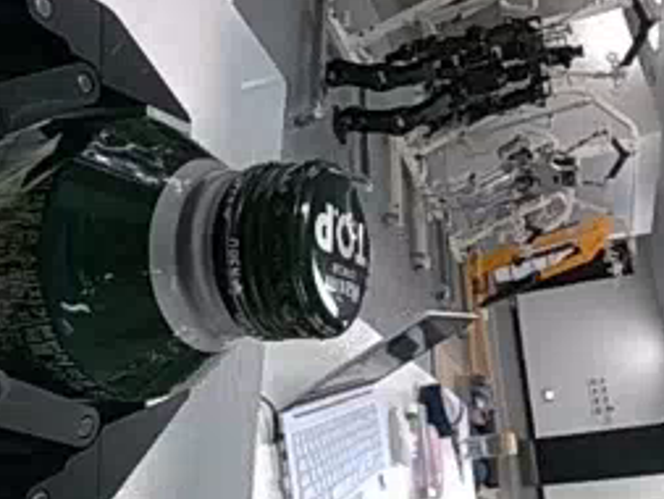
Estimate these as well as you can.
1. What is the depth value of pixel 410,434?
119 centimetres.
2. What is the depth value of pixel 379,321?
349 centimetres.
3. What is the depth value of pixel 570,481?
916 centimetres.
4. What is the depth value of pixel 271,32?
289 centimetres.
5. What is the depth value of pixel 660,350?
888 centimetres.
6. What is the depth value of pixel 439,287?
488 centimetres.
